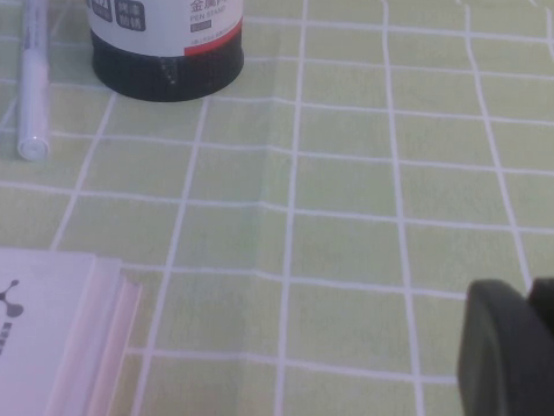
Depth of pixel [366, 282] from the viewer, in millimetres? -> 279 millimetres
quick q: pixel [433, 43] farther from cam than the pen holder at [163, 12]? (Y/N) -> Y
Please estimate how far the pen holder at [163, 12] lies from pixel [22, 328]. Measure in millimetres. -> 161 millimetres
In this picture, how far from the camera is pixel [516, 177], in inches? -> 13.0 inches
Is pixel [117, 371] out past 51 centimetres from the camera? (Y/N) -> N
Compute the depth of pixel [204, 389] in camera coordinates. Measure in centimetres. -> 24.0 centimetres
